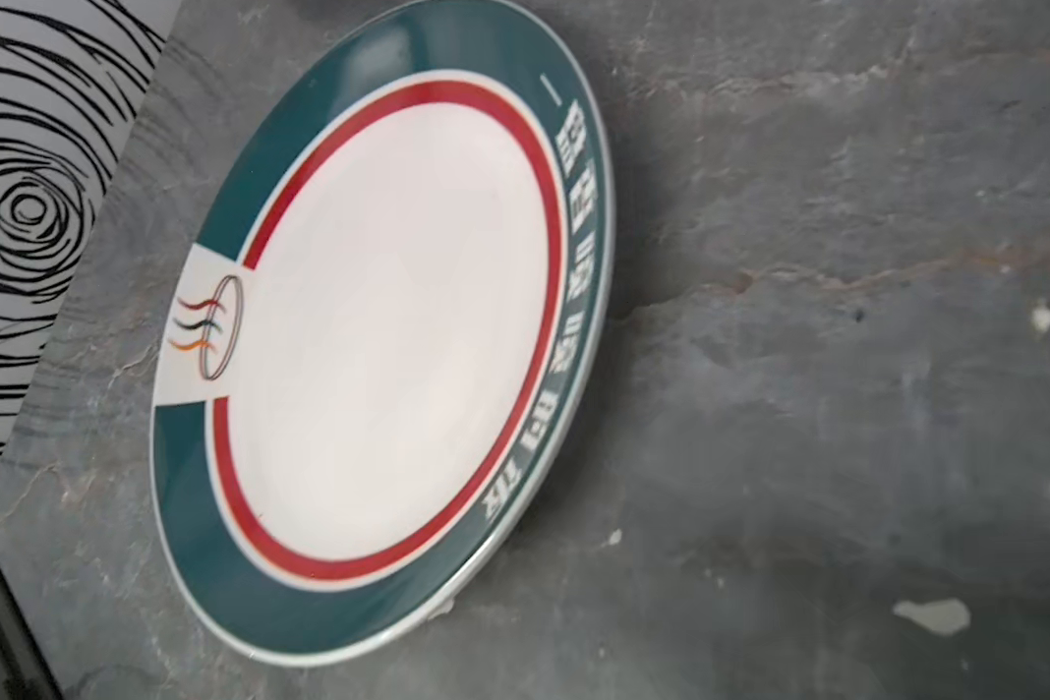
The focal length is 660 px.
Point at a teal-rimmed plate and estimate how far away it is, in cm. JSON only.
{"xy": [386, 324], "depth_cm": 21.8}
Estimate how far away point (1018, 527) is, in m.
0.115
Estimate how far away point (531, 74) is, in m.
0.189
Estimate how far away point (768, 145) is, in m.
0.159
